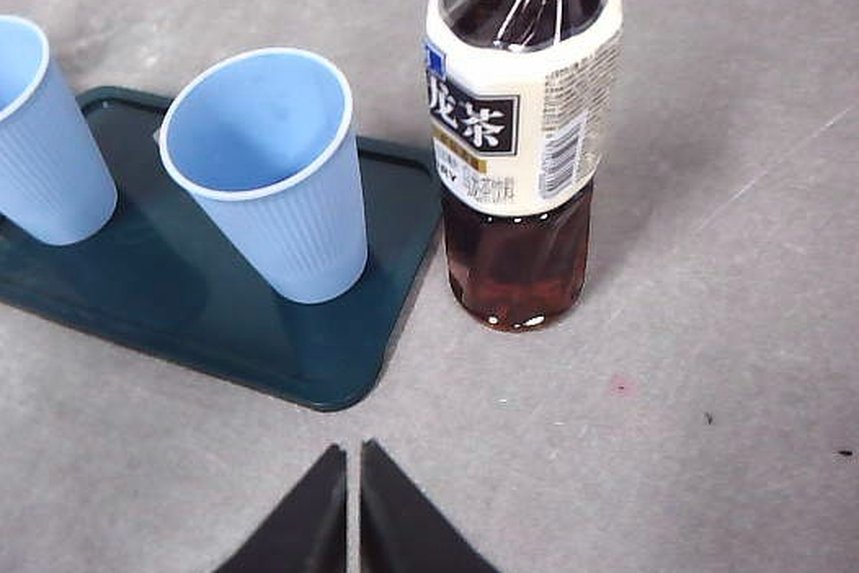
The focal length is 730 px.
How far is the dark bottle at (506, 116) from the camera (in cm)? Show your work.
Physical size ≈ 5.8 cm
Edges: (430, 116), (605, 116)
Apparent size = 605 - 430 = 175 px
Distance = focal length * physical size / apparent size = 730 * 5.8 / 175 = 24.2 cm
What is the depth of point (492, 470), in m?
0.327
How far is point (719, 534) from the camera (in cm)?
29.9
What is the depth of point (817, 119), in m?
0.383
